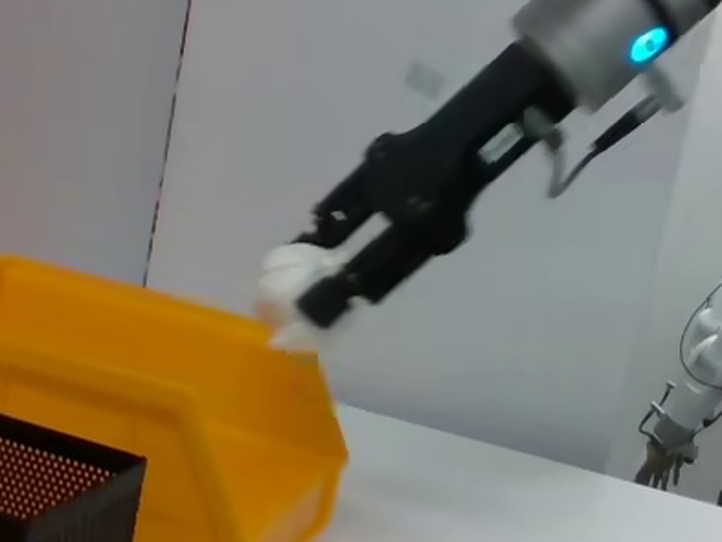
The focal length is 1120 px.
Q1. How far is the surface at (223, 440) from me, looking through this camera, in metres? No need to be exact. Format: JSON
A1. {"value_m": 0.59}

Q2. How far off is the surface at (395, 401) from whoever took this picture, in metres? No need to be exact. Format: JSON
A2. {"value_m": 0.92}

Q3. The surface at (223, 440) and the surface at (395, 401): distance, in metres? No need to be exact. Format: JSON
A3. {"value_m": 0.34}

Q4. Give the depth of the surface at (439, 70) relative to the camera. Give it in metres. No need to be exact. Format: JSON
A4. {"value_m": 0.87}

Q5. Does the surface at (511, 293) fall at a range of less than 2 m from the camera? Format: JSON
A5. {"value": true}

